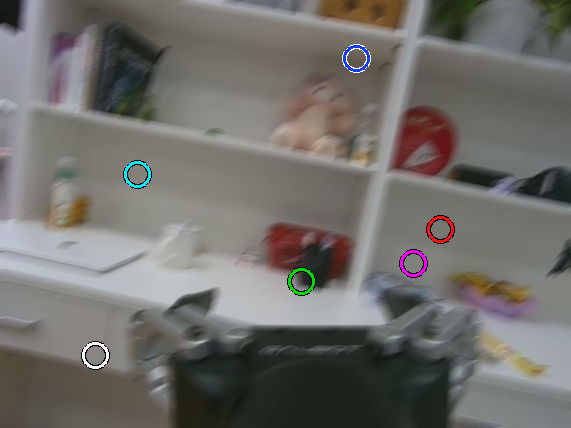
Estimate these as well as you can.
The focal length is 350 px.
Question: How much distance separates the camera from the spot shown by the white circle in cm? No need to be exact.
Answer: 66 cm

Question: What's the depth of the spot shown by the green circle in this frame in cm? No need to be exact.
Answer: 92 cm

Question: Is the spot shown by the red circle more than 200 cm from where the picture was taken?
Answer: nope

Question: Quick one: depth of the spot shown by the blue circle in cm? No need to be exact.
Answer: 107 cm

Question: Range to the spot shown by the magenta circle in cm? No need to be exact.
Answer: 118 cm

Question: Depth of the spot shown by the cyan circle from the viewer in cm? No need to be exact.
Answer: 121 cm

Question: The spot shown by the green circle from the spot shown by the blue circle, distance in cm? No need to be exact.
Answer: 70 cm

